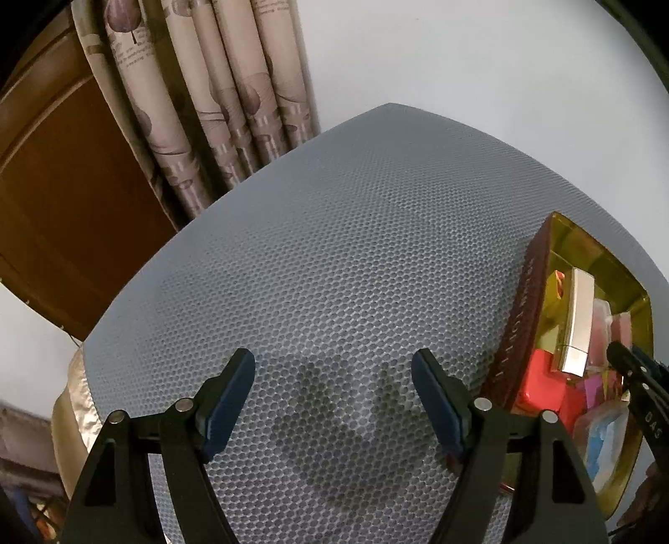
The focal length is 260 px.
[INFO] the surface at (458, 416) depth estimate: 6.8 centimetres
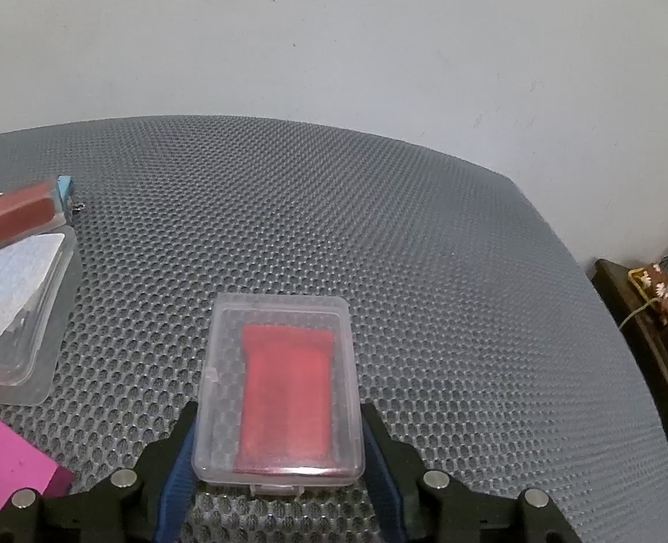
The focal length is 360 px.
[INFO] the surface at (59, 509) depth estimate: 4.9 centimetres
